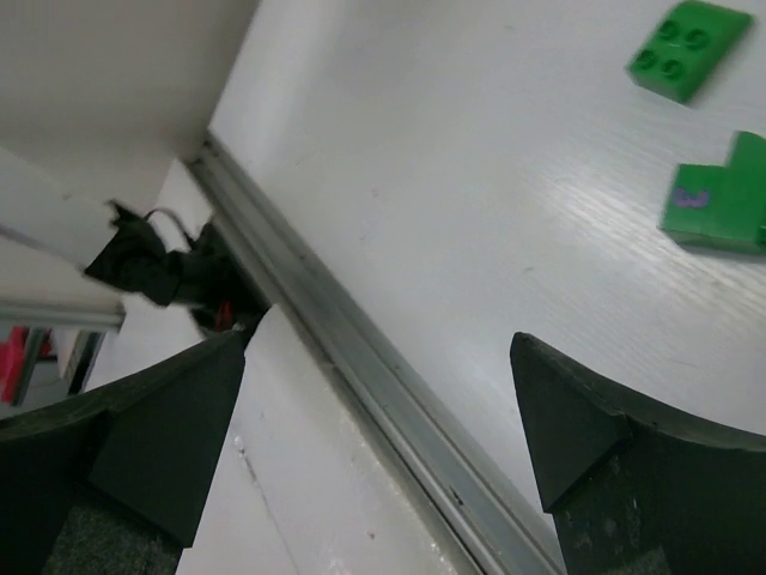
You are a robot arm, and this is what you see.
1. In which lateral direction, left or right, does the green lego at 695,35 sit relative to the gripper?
right
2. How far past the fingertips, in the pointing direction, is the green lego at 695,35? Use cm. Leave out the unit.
16
